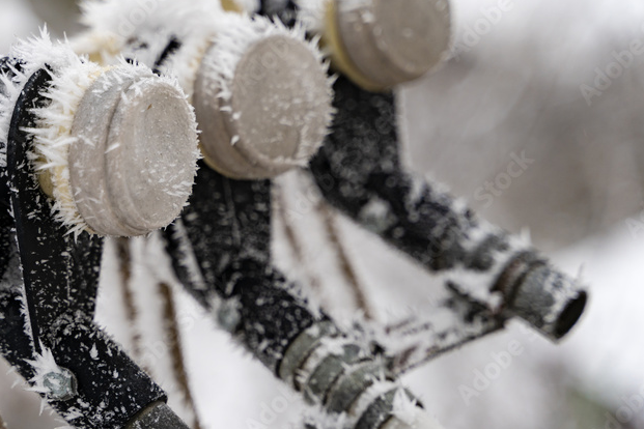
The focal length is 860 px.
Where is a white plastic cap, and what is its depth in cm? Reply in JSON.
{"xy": [133, 151], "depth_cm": 26.6}
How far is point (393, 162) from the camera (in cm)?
45.3
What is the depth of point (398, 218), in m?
0.439
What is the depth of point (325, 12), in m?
0.410
